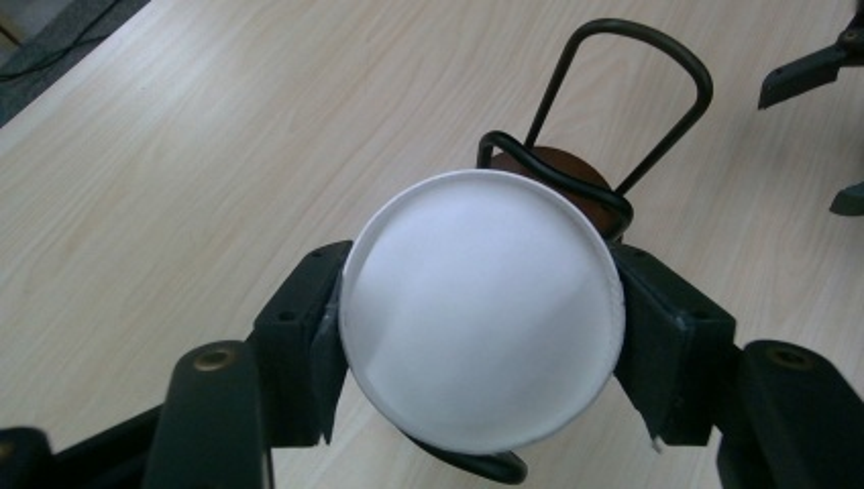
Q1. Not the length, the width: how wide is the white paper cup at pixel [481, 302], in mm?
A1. about 53 millimeters

